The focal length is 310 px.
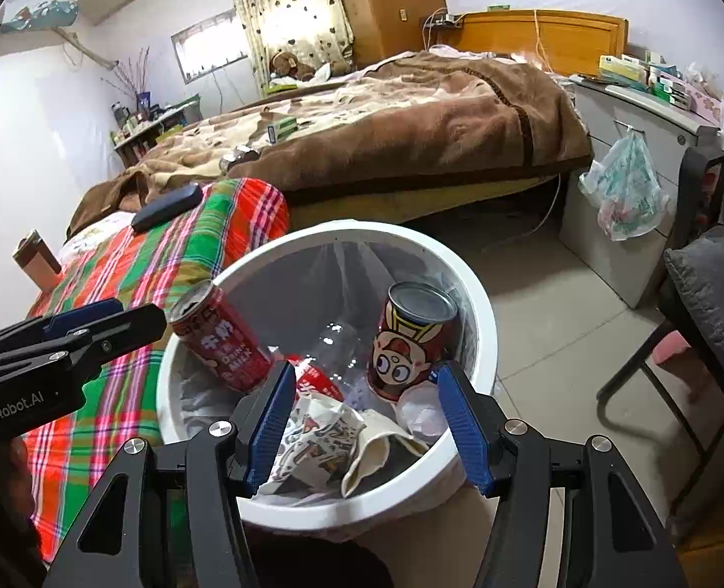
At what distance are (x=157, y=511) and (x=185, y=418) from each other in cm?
15.2

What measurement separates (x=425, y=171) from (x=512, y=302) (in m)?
0.427

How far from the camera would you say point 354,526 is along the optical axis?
0.370 ft

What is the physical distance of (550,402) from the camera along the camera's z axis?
22.64 inches

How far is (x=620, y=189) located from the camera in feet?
1.692

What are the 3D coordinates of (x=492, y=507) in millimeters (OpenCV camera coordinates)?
(248, 408, 447)

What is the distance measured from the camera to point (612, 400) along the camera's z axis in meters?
0.519

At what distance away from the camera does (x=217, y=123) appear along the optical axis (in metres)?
1.342

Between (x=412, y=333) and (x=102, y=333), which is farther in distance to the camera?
(x=412, y=333)

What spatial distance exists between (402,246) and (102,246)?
0.588 metres

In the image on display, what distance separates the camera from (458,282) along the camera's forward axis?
0.664 ft

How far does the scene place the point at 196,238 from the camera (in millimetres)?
342

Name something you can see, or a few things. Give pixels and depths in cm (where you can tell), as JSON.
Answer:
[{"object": "rumpled brown blanket", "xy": [421, 119], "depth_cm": 63.9}, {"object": "teddy bear", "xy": [291, 65], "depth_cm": 197.3}, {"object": "cluttered bedside cabinet", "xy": [637, 124]}]

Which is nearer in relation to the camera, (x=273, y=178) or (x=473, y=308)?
(x=473, y=308)

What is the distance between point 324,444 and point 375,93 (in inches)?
48.92

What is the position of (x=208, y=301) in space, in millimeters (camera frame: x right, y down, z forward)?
(-108, 5, 199)

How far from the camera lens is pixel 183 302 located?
214mm

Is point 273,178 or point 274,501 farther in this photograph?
point 273,178
